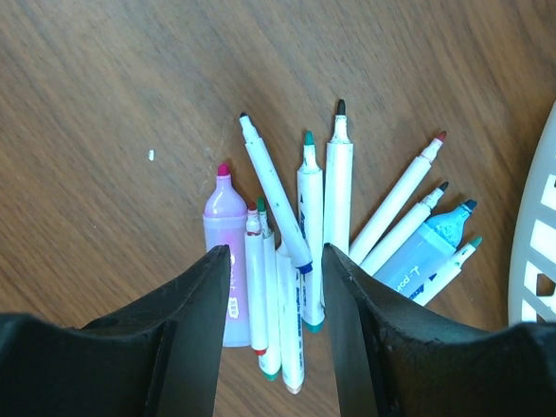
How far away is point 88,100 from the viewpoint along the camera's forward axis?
17.7 cm

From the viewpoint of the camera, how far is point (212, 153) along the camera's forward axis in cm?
18.7

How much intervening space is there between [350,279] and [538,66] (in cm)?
15.7

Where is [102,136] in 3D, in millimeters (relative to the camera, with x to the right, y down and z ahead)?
(-86, -35, 182)

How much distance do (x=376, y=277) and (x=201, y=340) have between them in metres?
0.130

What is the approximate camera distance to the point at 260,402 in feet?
0.783

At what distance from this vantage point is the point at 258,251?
7.35 inches

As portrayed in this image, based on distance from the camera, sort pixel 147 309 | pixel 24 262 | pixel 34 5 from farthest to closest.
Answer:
pixel 24 262 → pixel 34 5 → pixel 147 309

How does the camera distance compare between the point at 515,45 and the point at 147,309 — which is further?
the point at 515,45

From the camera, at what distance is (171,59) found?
0.172 meters

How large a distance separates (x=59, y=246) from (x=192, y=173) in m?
0.085

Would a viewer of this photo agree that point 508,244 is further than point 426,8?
Yes

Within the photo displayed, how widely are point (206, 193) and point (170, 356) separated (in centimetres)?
12.9

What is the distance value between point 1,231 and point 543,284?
0.303 metres

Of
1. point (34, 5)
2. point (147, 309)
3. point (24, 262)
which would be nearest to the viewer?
point (147, 309)

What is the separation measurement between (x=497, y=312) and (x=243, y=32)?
0.213 m

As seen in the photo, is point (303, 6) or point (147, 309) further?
point (303, 6)

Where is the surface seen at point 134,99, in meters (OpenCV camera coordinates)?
(-0.068, -0.052, 0.177)

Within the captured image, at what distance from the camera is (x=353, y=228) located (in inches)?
7.93

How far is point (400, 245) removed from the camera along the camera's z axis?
0.647 ft

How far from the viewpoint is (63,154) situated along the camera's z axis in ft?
0.604

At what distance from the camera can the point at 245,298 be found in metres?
0.197

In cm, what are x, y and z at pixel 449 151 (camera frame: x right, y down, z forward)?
(8.8, -2.9, 19.0)
